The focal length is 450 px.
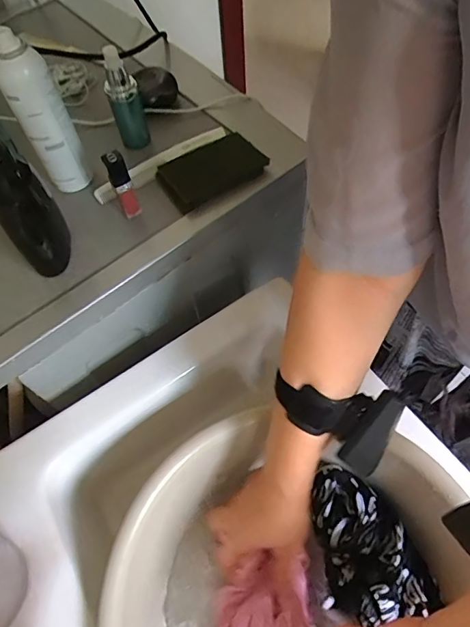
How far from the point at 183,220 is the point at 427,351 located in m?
0.349

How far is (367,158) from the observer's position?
24.3 centimetres

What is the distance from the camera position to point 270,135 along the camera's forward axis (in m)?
0.602

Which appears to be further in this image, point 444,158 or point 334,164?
point 334,164

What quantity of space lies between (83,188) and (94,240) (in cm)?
7.4

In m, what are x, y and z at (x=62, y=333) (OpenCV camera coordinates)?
(-0.169, 0.020, 0.440)

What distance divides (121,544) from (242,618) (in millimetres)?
144

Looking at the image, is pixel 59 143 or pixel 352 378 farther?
pixel 59 143

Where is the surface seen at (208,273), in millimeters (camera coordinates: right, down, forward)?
(-33, -49, 549)

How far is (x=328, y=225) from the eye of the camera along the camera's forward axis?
11.34 inches

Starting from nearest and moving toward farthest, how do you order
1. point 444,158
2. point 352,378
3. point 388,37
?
point 388,37 < point 444,158 < point 352,378

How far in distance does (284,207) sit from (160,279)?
0.618 ft

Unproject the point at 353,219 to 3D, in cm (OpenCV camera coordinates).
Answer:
(7.1, -5.6, 27.0)

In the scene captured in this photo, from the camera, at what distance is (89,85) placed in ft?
1.983

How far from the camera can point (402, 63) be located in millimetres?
205

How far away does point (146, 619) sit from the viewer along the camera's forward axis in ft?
1.396

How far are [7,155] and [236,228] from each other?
0.244 m

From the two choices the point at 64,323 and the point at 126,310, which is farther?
the point at 126,310

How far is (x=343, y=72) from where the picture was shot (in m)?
0.239

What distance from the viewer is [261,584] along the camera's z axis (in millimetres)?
444

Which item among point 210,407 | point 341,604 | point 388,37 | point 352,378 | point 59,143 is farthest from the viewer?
point 210,407

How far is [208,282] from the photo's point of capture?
0.564m
